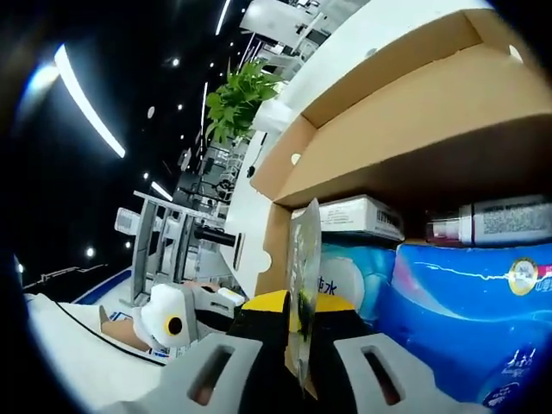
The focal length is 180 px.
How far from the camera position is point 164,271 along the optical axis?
268.5cm

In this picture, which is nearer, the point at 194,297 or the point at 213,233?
the point at 194,297

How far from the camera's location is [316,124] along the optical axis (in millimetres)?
275

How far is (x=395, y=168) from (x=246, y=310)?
0.11m

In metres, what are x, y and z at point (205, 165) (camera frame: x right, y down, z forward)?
(-2.731, -1.487, 5.326)

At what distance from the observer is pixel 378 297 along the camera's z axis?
105 mm

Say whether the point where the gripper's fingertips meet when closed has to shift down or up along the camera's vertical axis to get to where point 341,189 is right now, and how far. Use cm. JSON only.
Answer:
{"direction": "up", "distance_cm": 7.3}

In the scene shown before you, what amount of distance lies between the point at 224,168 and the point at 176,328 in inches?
236.35

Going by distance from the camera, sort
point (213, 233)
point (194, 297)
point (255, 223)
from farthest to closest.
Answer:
point (213, 233) > point (255, 223) > point (194, 297)

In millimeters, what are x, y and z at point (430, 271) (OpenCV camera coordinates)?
(78, 33, 74)

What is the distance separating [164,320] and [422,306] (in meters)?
0.23

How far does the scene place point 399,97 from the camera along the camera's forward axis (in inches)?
4.51

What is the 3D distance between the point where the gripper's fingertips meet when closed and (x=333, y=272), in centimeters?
2.9

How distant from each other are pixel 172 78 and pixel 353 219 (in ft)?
13.33

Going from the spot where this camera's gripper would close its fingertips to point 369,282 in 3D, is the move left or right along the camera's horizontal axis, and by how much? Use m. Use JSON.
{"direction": "right", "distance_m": 0.046}

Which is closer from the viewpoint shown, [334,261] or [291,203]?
[334,261]

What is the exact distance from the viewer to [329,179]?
135mm

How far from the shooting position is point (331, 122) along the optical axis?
0.24 meters

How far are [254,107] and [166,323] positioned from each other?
67.4 cm

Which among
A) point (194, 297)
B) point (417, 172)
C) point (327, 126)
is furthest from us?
point (327, 126)

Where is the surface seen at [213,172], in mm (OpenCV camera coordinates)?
(-2468, -1229, 5426)

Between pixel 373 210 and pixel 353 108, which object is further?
pixel 353 108

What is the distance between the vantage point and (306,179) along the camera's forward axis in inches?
6.93

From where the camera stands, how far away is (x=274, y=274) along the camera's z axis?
8.45 inches

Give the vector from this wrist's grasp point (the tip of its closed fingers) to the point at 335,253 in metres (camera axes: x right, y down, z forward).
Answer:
(0.030, -0.017, 0.031)

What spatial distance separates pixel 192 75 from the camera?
9.565 ft

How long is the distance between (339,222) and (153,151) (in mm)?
4016
